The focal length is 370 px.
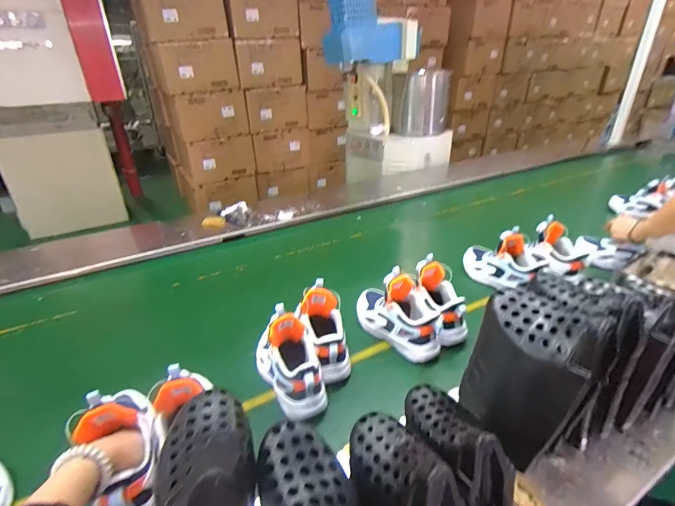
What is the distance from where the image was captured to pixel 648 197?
120.6 cm

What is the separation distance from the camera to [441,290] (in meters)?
0.779

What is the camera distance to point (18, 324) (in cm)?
82.2

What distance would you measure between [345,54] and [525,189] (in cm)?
88.7

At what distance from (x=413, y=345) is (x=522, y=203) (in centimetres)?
107.7

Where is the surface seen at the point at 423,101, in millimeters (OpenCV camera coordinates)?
(388, -686, 1673)

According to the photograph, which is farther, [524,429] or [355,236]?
[355,236]

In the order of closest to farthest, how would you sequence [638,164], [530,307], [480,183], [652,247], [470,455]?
1. [470,455]
2. [530,307]
3. [652,247]
4. [480,183]
5. [638,164]

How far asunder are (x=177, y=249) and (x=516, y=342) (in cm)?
94.4

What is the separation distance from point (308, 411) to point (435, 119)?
1.530m

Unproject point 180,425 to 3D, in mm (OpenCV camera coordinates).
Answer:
(-136, 149, 322)

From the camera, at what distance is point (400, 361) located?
0.713 m

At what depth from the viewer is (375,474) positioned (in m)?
0.365

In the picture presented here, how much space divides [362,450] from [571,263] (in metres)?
0.725

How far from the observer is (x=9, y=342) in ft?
2.623

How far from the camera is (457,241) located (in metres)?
1.548

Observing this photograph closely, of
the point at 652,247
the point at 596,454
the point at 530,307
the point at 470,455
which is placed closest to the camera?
the point at 470,455

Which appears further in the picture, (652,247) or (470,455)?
(652,247)

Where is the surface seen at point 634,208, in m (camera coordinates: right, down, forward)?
(0.992, -0.149, 1.239)

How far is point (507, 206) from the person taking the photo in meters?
1.492

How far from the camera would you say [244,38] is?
2.530m

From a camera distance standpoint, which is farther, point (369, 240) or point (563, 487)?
point (369, 240)

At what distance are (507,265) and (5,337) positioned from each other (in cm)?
111.9
